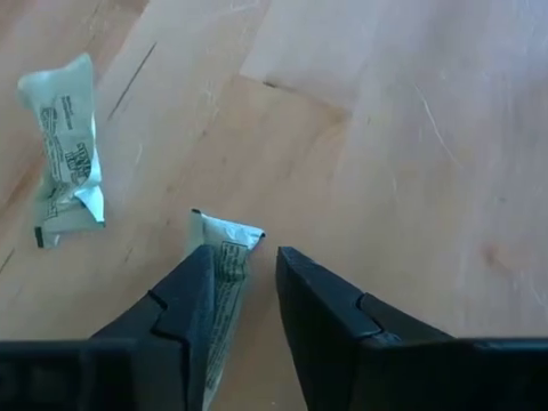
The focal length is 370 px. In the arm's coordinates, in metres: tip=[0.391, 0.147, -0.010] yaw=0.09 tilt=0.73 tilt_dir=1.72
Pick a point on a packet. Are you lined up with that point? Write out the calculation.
Packet: at (223, 247)
Going straight down, the gripper lands at: (255, 266)
Error right in the image ~ -0.009 m
Error up in the image ~ 0.004 m
Image right, in the arm's axes = (cos(yaw), sin(yaw)) = (cos(0.09), sin(0.09)) = (0.996, 0.090)
Image up, in the arm's axes = (-sin(yaw), cos(yaw)) = (-0.090, 0.996)
Move = error right * image right + error up * image up = -0.009 * (0.996, 0.090) + 0.004 * (-0.090, 0.996) = (-0.009, 0.003) m
Target = tip + move = (0.391, 0.147) + (-0.009, 0.003) = (0.382, 0.150) m
Length of the move = sqrt((-0.009)**2 + 0.003**2) = 0.009 m
Lined up (within 0.02 m)? 0.009 < 0.02, so yes
